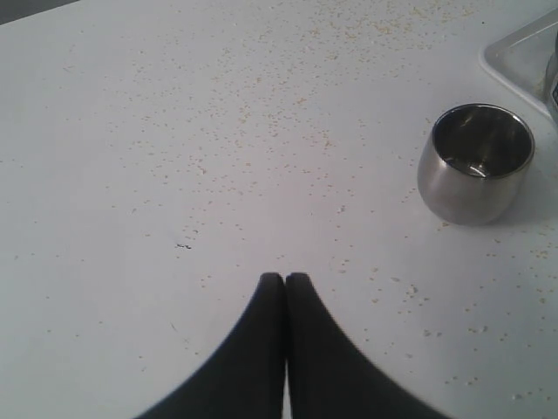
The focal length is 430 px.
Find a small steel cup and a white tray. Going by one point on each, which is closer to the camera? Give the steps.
Small steel cup: pixel (477, 154), depth ≈ 34.3 cm
White tray: pixel (516, 60), depth ≈ 43.0 cm
Depths: 34.3 < 43.0
Answer: small steel cup
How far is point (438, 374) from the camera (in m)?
0.292
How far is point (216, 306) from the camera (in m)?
0.339
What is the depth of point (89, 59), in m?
0.533
